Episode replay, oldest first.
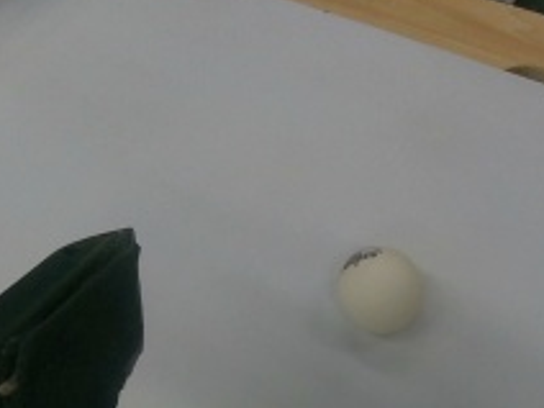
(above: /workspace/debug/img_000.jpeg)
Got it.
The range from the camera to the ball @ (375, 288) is 9.5in.
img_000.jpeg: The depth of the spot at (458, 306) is 10.7in.
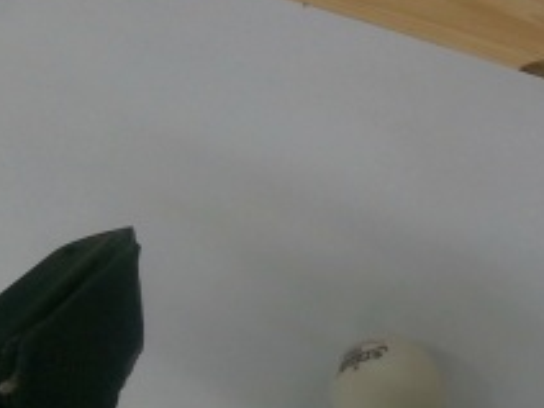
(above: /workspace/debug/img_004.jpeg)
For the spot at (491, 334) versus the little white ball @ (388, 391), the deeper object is the spot at (491, 334).
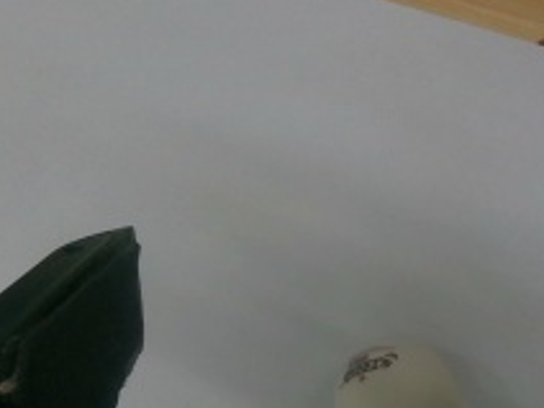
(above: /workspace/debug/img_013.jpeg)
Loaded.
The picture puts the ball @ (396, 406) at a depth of 6.4in.
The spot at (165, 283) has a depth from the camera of 9.2in.
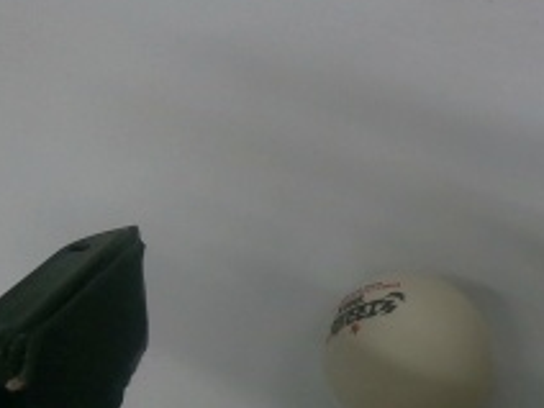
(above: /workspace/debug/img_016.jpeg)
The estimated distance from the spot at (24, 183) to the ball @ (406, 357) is 5.7in.
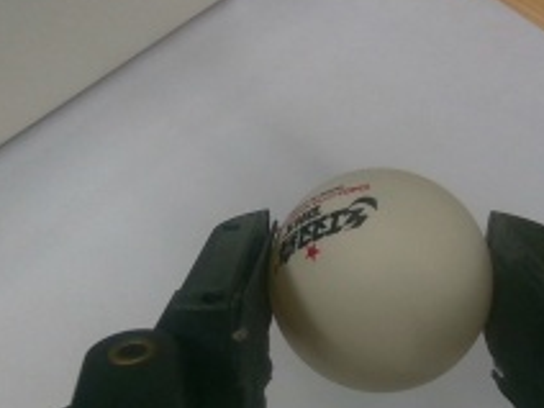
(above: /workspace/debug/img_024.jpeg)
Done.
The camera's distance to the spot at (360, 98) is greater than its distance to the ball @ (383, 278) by 9.0in.
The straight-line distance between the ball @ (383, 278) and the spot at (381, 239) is 0.2in.
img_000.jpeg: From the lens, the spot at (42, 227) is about 12.6in away.
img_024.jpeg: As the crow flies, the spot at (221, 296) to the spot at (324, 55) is 10.7in.
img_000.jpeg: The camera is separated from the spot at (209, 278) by 11.5in.
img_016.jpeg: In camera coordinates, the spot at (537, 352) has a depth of 5.8in.
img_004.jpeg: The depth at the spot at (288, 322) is 9.4in.
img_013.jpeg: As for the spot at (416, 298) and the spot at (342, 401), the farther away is the spot at (416, 298).
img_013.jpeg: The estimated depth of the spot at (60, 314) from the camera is 2.7in.
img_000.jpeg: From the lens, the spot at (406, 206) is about 12.1in away.
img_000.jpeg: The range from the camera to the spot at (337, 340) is 10.5in.
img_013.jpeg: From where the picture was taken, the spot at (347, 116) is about 10.5in away.
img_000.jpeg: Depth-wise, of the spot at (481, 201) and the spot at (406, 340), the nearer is the spot at (406, 340).
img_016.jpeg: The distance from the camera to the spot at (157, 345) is 6.6in.
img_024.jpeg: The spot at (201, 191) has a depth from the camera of 11.0in.
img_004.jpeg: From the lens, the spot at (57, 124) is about 12.2in away.
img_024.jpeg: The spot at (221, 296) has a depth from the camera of 2.7in.
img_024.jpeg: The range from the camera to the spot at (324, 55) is 12.6in.
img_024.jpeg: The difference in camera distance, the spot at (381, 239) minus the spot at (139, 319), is -6.8in.
